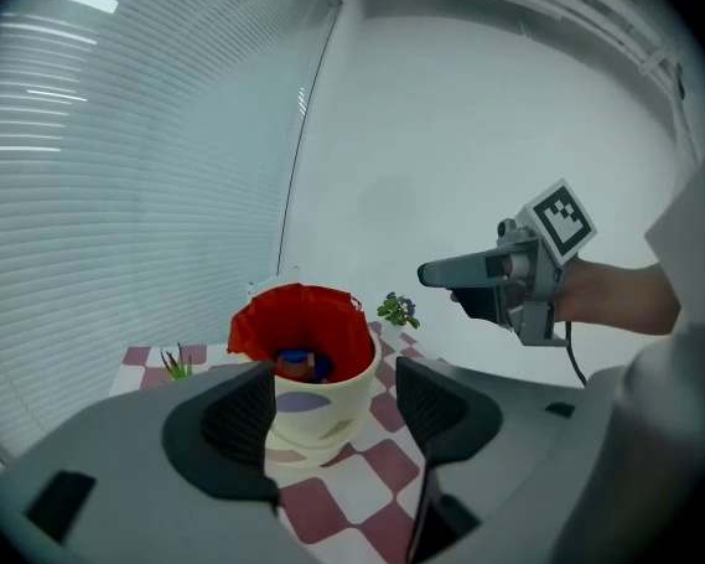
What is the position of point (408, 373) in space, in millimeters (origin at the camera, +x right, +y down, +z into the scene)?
(27, 44, 84)

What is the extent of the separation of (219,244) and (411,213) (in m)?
0.780

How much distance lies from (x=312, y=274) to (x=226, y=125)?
0.815 m

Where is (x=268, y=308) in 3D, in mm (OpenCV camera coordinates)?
(-119, 38, 248)

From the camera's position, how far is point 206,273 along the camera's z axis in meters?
0.465

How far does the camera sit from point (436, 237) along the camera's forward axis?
79.0 centimetres

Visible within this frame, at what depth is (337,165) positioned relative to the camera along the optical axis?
34.47 inches

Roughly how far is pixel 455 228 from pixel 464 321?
0.417 metres

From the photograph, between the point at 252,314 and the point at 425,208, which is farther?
the point at 425,208

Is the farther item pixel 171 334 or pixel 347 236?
pixel 347 236

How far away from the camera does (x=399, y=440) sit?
274 millimetres

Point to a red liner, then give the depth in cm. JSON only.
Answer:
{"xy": [302, 376], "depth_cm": 27.4}

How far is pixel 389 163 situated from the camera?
2.599 ft

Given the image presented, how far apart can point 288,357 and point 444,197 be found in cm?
84.8

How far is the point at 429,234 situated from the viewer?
80.2 cm

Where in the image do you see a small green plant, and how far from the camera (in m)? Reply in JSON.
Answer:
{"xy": [172, 361], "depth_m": 0.176}

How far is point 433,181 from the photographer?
74.5cm

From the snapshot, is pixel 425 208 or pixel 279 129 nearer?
pixel 279 129

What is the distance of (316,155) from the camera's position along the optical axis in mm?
789
